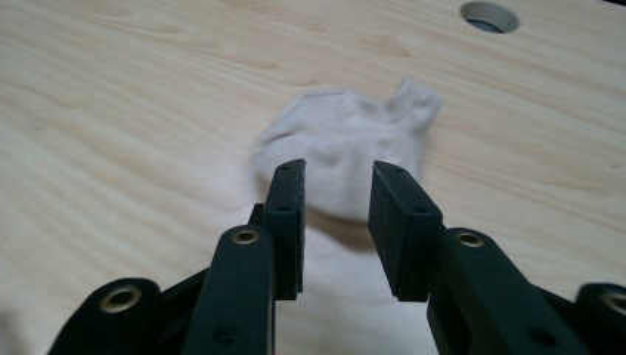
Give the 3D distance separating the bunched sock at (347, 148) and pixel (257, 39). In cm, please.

13.6

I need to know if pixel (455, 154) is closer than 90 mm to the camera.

No.

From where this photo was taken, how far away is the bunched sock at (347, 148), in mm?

154

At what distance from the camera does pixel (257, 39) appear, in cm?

23.9

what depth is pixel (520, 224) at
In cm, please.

16.2

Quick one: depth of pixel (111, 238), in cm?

14.9

